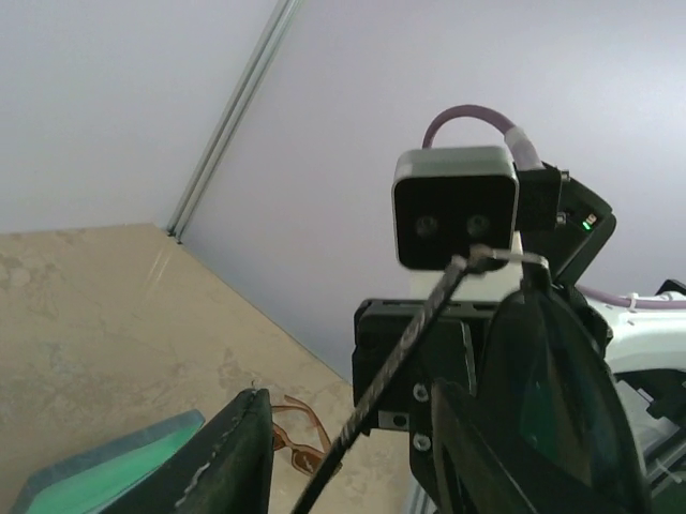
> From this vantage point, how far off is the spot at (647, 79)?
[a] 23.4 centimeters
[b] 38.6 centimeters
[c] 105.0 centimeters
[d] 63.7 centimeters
d
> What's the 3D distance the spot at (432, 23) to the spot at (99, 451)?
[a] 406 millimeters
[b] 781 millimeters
b
